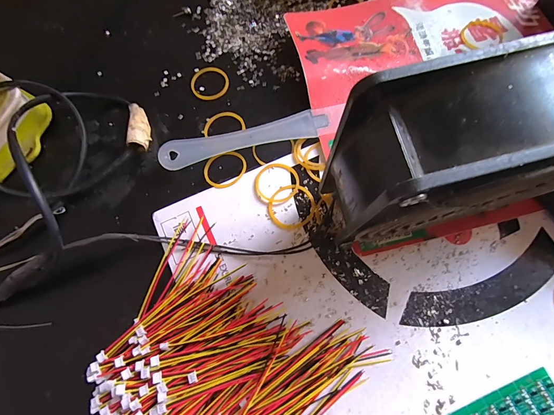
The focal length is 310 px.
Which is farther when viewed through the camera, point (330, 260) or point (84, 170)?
point (84, 170)

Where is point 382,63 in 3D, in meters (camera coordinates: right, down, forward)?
(0.080, -0.109, 0.232)

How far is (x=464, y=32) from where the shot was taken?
24.0cm

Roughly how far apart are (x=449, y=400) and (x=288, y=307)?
0.337 feet

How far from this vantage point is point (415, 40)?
0.239 metres

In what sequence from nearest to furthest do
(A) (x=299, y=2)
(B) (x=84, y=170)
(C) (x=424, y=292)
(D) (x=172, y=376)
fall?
(D) (x=172, y=376) → (C) (x=424, y=292) → (B) (x=84, y=170) → (A) (x=299, y=2)

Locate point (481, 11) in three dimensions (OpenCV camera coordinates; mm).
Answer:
(165, -158, 243)

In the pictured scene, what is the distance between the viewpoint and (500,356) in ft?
0.574

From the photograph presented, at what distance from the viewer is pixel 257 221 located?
0.209m

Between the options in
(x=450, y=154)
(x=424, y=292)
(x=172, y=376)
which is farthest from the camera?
(x=424, y=292)

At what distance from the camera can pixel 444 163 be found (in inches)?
3.85

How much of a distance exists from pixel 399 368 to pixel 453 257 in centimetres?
7.7

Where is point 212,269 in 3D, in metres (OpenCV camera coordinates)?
(-0.041, 0.040, 0.202)

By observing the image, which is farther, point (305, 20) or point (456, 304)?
point (305, 20)

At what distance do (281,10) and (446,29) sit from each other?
136 mm

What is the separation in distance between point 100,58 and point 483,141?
286mm

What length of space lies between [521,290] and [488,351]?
0.043m

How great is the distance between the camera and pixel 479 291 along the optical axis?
18.7 centimetres

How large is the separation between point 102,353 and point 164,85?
7.66 inches

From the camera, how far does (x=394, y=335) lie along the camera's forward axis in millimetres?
182

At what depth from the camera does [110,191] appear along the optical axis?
22.8cm

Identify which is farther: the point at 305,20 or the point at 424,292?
the point at 305,20

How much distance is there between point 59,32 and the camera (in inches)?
10.77
